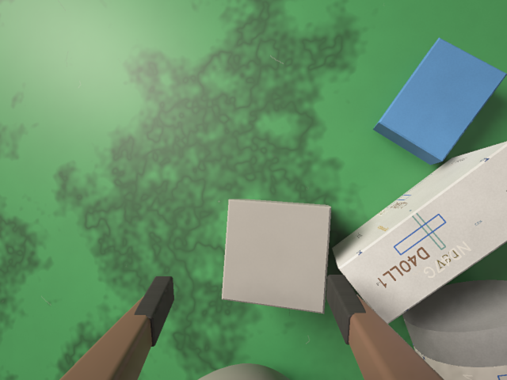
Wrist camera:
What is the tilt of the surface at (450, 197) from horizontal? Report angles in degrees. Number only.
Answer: 0
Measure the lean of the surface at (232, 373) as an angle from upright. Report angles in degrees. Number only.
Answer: 12
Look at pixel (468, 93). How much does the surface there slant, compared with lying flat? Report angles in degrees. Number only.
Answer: 0
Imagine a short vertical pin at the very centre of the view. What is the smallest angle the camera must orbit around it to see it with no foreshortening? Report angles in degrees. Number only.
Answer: 79
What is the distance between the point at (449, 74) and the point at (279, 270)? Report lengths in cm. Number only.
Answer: 14
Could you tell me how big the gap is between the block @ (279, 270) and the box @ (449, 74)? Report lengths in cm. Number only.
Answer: 5
